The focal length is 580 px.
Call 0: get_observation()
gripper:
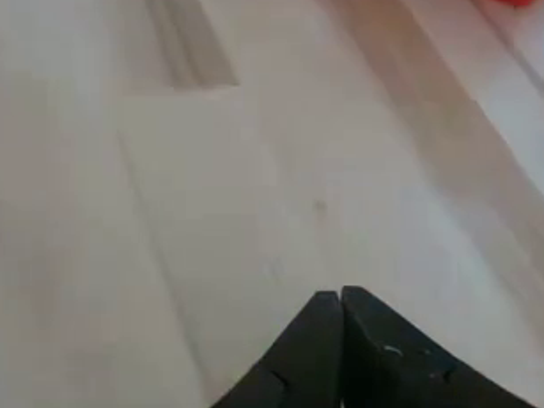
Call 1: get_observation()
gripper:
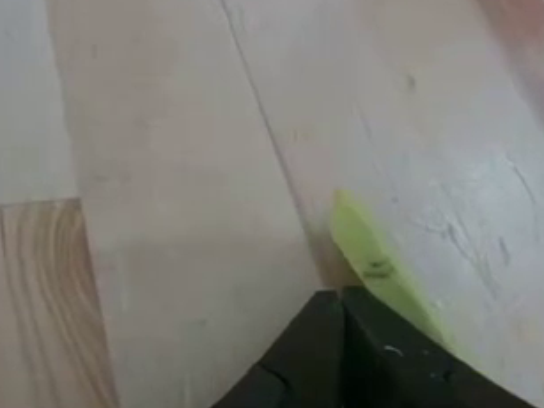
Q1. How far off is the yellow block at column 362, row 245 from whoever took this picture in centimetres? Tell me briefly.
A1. It's 12.0 cm away.

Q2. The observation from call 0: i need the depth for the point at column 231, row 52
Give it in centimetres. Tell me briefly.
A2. Its depth is about 18.2 cm.

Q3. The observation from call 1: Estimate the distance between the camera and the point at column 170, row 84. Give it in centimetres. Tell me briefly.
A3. Close to 12.8 cm.

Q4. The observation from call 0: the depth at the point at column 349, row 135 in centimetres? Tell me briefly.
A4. Roughly 17.6 cm from the viewpoint.

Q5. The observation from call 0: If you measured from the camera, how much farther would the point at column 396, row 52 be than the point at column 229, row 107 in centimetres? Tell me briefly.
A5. Looks like 3.9 cm.

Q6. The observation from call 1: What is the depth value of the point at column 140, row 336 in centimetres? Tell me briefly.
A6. Roughly 10.0 cm.

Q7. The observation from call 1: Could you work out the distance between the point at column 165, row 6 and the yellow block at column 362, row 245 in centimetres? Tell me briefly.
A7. I'd say 7.4 cm.

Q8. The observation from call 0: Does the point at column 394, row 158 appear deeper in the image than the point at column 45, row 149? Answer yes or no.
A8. Yes.

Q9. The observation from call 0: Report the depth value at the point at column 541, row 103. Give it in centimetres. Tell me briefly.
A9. The point at column 541, row 103 sits about 21.5 cm away.

